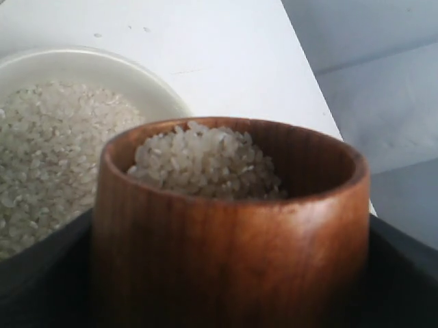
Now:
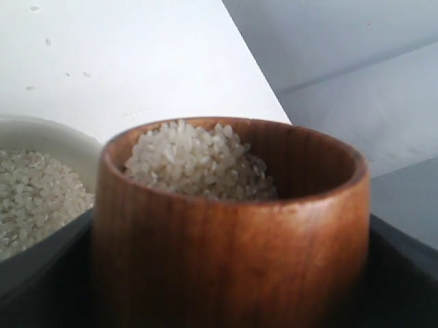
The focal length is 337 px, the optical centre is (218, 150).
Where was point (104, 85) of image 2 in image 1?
[161, 40]
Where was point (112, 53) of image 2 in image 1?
[169, 11]
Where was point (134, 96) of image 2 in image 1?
[187, 54]
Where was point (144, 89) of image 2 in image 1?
[195, 49]
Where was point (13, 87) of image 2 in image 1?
[82, 32]
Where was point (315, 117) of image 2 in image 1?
[344, 100]
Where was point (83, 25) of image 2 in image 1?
out of view
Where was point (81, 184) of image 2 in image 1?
hidden
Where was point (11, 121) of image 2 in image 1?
[96, 56]
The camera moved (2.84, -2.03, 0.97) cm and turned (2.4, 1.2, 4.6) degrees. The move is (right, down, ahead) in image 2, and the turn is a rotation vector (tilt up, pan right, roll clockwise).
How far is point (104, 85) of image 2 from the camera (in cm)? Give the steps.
In image 1: (161, 40)
Lens distortion: small
With the camera's turn undone = (161, 40) rotated by (-2.4, -1.2, -4.6) degrees = (146, 60)
Shift in x = 146 − 104 = 42 px
Pixels from centre = 146 − 218 = -72 px
Depth = (focal length × move right − pixels from centre × move ahead) / shift = (337 × 2.84 − (-72) × 0.97) / 42 = (957.08 − (-69.84)) / 42 = 1026.92 / 42 = 24.5 cm
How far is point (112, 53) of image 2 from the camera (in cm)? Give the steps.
In image 1: (169, 11)
Lens distortion: small
With the camera's turn undone = (169, 11) rotated by (-2.4, -1.2, -4.6) degrees = (152, 31)
Shift in x = 152 − 112 = 40 px
Pixels from centre = 152 − 218 = -66 px
Depth = (focal length × move right − pixels from centre × move ahead) / shift = (337 × 2.84 − (-66) × 0.97) / 40 = (957.08 − (-64.02)) / 40 = 1021.1 / 40 = 25.5 cm
